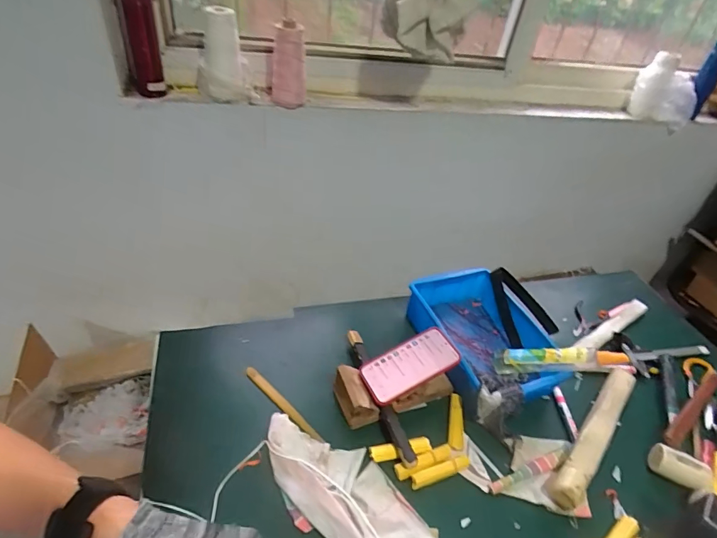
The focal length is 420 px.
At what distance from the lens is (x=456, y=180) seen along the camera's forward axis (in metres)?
1.455

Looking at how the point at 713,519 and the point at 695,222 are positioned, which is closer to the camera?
the point at 713,519

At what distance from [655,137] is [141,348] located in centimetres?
170.4

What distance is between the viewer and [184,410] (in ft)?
2.291

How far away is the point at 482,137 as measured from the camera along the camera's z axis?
1.253 meters

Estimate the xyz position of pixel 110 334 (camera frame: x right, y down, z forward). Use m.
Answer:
(-0.748, 0.196, 1.258)

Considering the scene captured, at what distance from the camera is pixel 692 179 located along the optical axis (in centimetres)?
147.5

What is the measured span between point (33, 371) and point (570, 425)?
3.968 feet

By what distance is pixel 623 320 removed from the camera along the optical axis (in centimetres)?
94.8

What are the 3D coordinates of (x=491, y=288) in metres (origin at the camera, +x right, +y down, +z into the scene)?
(0.300, 0.045, 0.942)

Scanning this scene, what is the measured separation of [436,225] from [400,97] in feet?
2.075

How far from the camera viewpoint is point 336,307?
88.3 centimetres

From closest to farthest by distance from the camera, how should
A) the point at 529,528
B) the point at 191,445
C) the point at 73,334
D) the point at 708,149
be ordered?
the point at 529,528
the point at 191,445
the point at 73,334
the point at 708,149

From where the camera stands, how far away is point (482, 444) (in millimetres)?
690

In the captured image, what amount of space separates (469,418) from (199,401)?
0.463m

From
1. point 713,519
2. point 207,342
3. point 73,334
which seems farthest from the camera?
point 73,334

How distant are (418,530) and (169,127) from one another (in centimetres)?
99.4

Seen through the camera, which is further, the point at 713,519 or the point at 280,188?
the point at 280,188

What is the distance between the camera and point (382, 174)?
143.5cm

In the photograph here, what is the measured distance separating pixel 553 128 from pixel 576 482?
3.337 feet

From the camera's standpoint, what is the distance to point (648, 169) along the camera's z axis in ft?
4.709

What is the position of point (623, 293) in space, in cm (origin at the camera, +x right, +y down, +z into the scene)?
(65.5, 6.0, 103.1)

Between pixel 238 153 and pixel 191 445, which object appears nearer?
pixel 191 445
